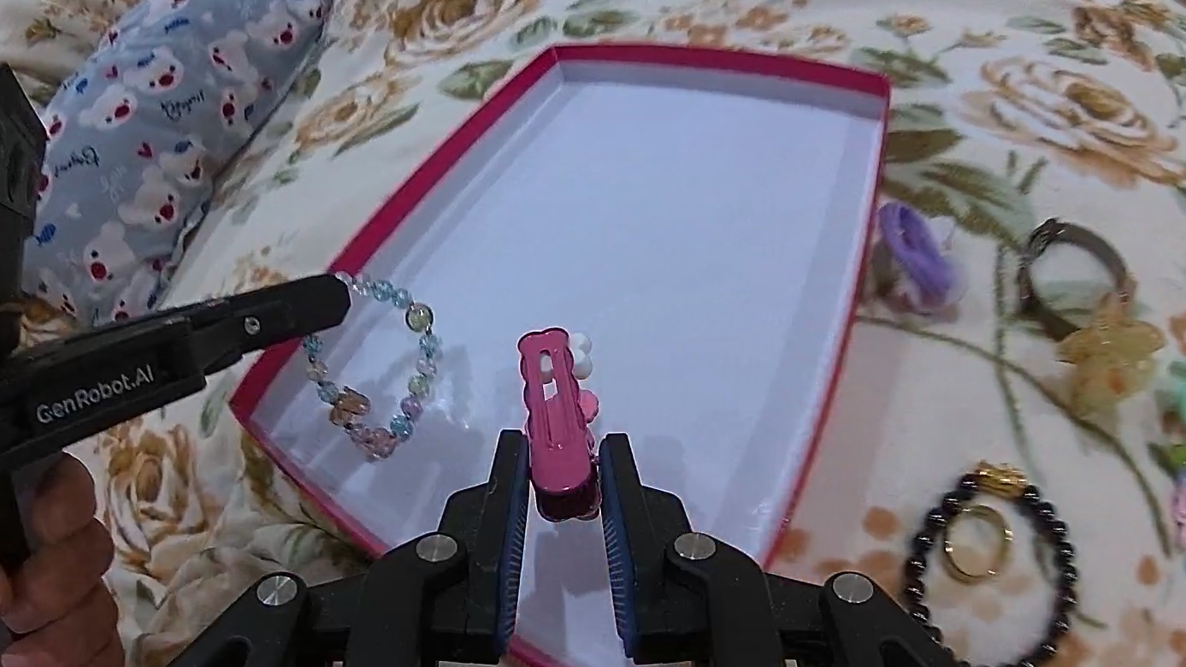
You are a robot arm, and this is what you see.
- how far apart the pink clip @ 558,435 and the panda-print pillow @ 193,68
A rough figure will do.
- 620 mm.
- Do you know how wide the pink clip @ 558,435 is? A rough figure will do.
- 14 mm.
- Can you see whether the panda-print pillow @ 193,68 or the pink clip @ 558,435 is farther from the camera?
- The panda-print pillow.
